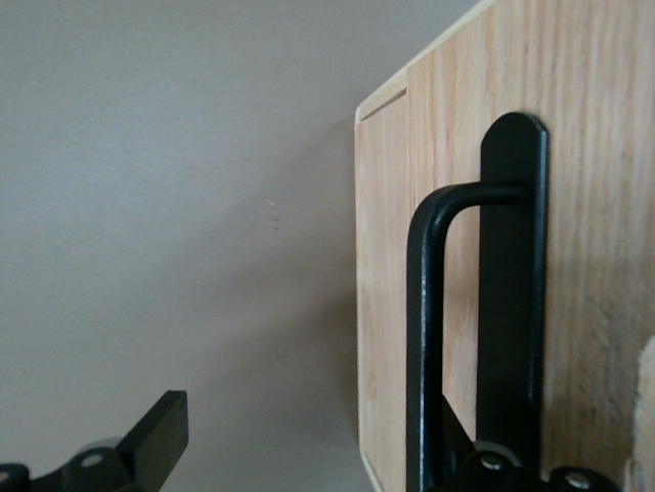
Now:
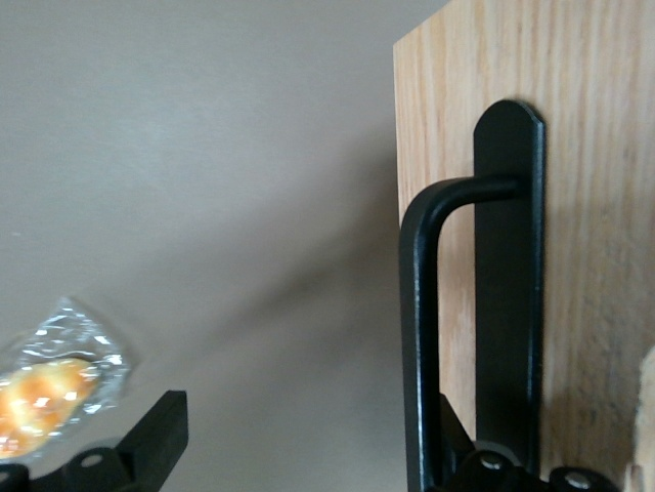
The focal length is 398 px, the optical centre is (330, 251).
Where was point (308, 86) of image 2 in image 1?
[110, 102]
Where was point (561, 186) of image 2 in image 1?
moved
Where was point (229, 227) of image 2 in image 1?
[12, 247]
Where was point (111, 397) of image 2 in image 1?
out of view
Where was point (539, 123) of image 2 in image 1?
moved
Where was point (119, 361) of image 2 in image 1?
out of view
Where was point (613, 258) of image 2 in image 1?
moved
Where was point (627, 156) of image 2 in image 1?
moved
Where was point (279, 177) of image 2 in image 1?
[75, 197]
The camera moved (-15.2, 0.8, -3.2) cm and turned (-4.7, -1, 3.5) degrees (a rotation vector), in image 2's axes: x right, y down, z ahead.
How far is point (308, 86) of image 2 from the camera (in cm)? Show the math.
Same point in image 1: (110, 102)
Lens distortion: small
With the camera's turn undone = (110, 102) rotated by (4.7, 1, -3.5) degrees = (102, 79)
Shift in x = 102 - 308 = -206 px
Pixels from centre = 102 - 330 = -228 px
Depth = (focal length × move right - pixels from centre × move ahead) / shift = (398 × (-15.2) - (-228) × (-3.2)) / (-206) = (-6049.6 - 729.6) / (-206) = -6779.2 / (-206) = 32.9 cm
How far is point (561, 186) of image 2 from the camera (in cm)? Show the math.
Same point in image 1: it moved, so can't triangulate
Estimated depth ≈ 10.6 cm
